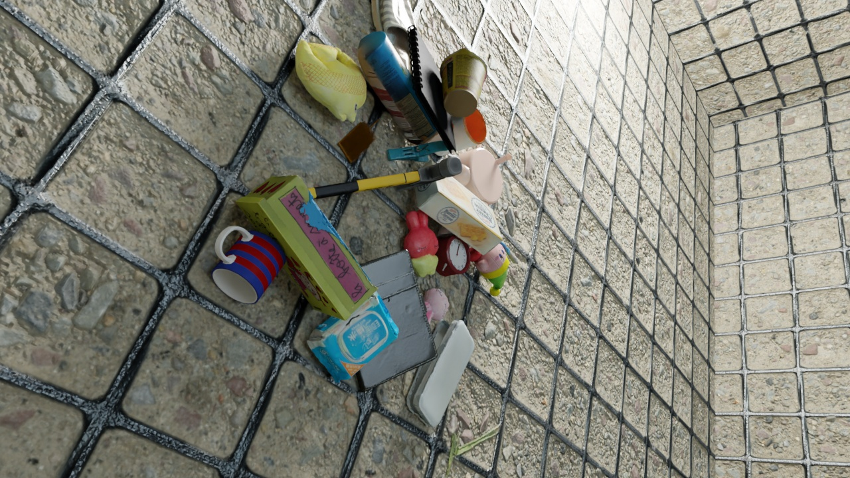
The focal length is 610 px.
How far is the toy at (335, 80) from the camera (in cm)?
108.0
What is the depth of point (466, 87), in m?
1.188
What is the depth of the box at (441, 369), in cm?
118.1
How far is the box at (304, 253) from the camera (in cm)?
91.6
